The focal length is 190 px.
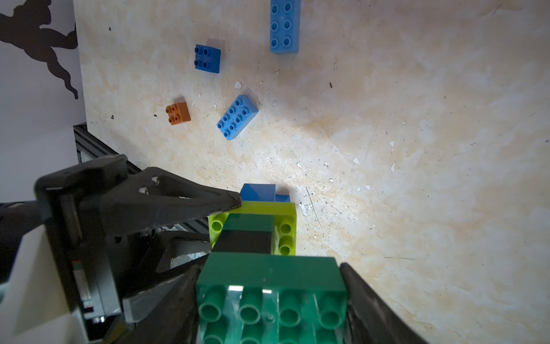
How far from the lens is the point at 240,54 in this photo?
0.916 feet

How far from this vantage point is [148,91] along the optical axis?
0.381m

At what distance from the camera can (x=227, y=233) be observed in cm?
11.9

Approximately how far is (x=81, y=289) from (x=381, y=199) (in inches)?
11.53

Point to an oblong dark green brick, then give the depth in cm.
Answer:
(271,298), 8.2 cm

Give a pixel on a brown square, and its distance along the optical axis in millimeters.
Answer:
(177, 113), 339 millimeters

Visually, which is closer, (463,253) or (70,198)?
(70,198)

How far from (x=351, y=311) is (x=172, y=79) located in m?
0.393

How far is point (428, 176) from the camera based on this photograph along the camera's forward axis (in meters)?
0.221

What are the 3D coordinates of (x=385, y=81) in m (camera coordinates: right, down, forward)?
(0.131, -0.088, 0.215)

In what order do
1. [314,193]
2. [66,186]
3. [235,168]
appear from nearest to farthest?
[66,186]
[314,193]
[235,168]

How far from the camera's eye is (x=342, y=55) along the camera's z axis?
22.6cm

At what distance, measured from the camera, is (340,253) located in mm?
297

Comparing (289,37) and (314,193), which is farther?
(314,193)

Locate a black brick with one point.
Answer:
(243, 241)

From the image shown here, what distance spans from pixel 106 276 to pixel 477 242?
351mm

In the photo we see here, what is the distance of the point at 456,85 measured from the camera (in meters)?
0.191

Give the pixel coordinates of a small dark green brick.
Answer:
(250, 222)

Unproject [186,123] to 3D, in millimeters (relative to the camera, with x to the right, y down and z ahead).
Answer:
(-155, -74, 363)

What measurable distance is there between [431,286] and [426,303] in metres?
0.028

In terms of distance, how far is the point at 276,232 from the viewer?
13.9 centimetres
